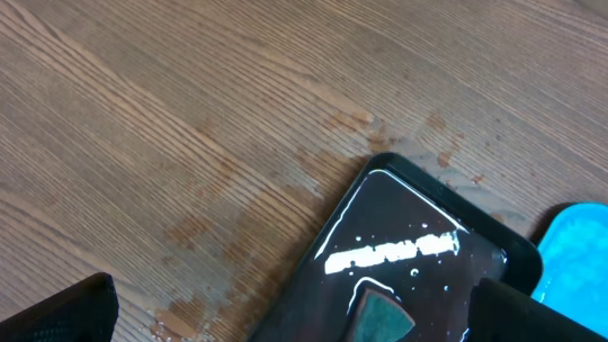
**Question:** What's the camera's distance to point 99,101?
**Answer:** ~15.2in

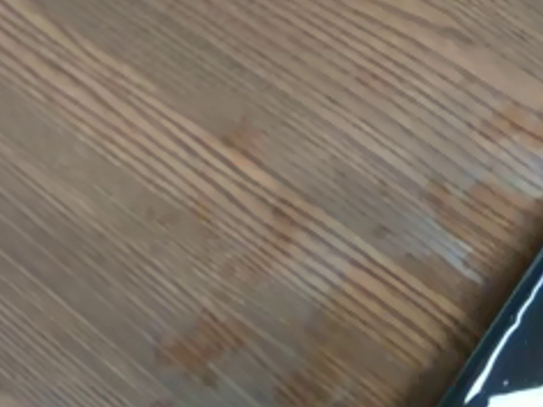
**Question:** What's the camera's distance to point 63,251?
**Answer:** ~15.9in

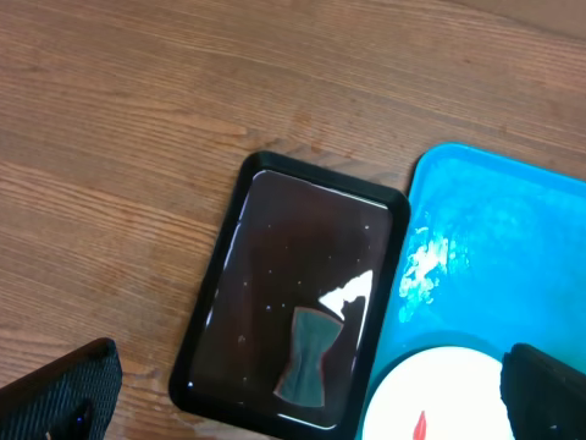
**Question:** What's the camera's distance to point 6,110?
**Answer:** ~18.6in

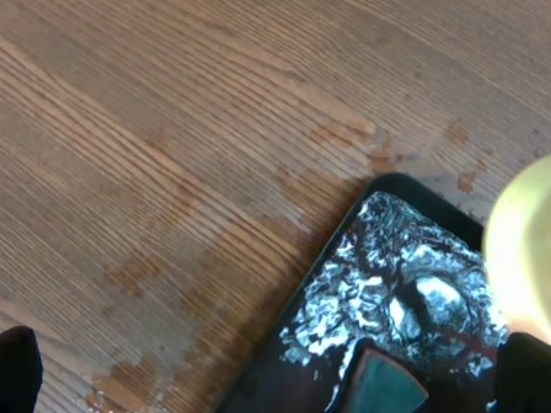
**Question:** What's the camera's distance to point 484,412?
**Answer:** ~14.2in

